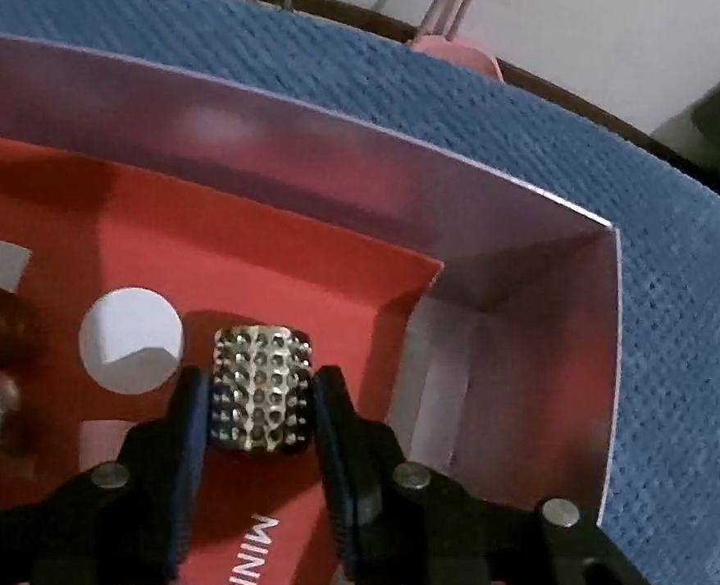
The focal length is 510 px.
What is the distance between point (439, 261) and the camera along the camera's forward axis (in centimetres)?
13.2

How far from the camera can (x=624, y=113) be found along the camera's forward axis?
3.969 ft

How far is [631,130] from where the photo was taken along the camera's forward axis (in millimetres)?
1259

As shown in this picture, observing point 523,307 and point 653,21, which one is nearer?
point 523,307

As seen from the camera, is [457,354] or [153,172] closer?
[153,172]

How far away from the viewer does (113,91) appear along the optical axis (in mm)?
98

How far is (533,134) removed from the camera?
208 millimetres

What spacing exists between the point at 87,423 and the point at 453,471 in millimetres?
104

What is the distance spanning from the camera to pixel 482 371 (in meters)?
0.148

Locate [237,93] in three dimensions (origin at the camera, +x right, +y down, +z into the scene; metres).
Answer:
(-0.024, -0.041, 0.095)

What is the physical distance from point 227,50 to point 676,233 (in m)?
0.227

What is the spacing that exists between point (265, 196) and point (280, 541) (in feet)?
0.310

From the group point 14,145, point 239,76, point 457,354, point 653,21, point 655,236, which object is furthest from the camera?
point 653,21

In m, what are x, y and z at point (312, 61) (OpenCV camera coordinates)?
(-0.017, -0.095, 0.191)

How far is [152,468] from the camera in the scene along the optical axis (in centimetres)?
7.8

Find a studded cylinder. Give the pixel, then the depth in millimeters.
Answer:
[262,399], 115 millimeters

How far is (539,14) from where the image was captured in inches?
39.81

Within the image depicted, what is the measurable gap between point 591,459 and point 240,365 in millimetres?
82
